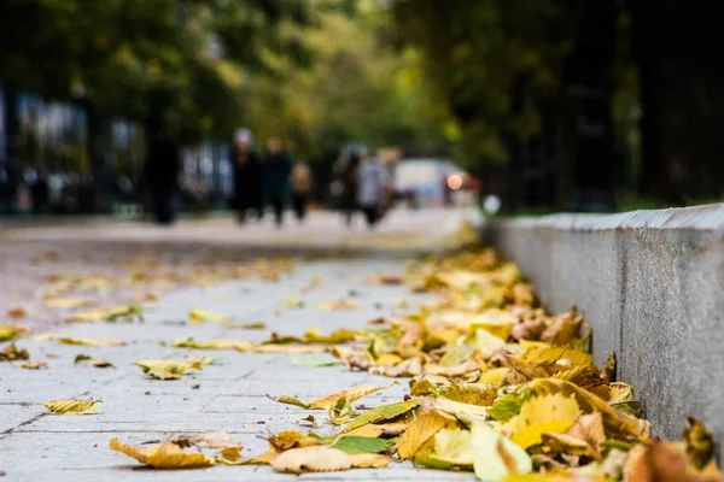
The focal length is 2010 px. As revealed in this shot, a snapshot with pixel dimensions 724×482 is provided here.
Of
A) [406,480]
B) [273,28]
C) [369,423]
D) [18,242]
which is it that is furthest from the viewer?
[273,28]

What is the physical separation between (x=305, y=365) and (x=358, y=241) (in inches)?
1115

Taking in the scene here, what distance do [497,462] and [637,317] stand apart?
4.44 ft

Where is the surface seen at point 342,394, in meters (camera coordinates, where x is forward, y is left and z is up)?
(6.97, 0.07, -0.53)

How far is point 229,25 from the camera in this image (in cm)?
4654

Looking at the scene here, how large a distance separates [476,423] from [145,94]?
46.8 m

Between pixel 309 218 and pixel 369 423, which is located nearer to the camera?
pixel 369 423

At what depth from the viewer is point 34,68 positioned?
40954mm

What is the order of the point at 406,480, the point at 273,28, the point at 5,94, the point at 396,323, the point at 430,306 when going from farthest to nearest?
the point at 5,94 > the point at 273,28 > the point at 430,306 > the point at 396,323 > the point at 406,480

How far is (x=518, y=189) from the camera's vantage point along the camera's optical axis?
3832 centimetres

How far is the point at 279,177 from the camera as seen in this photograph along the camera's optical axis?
48.6 meters

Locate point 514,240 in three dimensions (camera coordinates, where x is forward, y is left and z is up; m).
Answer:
(19.65, -1.49, 0.01)

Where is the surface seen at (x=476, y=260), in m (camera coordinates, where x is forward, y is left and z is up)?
(23.81, -1.35, -0.24)

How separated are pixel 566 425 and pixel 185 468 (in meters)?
1.02

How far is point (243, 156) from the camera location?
4346 cm

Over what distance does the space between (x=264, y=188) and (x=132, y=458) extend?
44.1 metres

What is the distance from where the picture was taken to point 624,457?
4806mm

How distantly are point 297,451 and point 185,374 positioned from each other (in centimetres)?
311

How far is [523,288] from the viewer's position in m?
14.7

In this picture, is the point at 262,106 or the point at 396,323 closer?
the point at 396,323

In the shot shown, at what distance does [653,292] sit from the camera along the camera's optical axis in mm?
5623

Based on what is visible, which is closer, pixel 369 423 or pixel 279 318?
pixel 369 423

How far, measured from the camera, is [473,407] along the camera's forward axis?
622 cm
